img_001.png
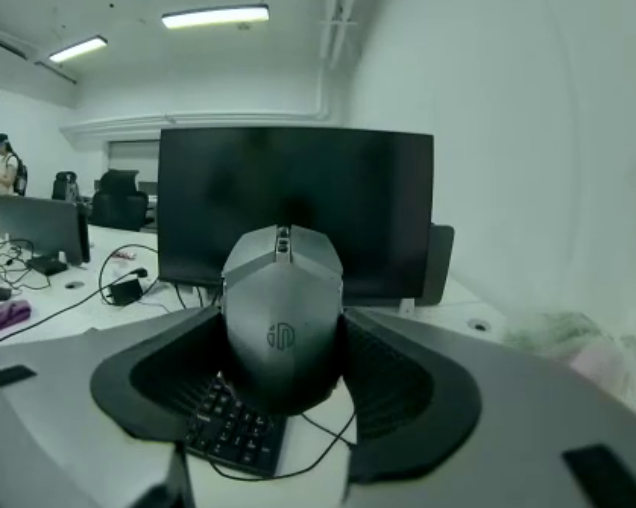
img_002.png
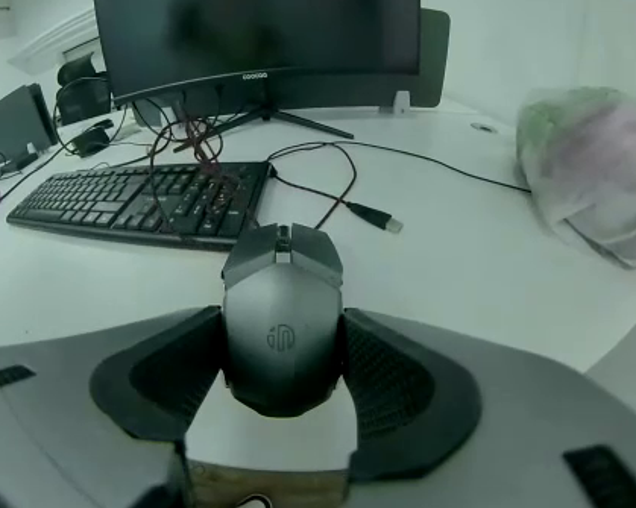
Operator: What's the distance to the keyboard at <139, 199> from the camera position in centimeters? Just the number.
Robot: 21
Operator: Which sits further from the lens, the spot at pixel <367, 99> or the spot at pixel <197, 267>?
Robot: spot at pixel <367, 99>
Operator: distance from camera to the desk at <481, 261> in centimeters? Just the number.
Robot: 19
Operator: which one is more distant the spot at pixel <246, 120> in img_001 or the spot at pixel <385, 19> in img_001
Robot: spot at pixel <246, 120> in img_001
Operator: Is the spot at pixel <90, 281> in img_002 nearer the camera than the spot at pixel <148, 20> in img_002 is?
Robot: yes
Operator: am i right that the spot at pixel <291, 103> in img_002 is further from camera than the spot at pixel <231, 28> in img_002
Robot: yes
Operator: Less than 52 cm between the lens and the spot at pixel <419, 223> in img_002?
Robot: yes
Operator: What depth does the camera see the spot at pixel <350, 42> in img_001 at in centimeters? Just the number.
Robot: 219
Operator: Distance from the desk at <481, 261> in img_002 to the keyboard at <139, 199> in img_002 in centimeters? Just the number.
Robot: 35
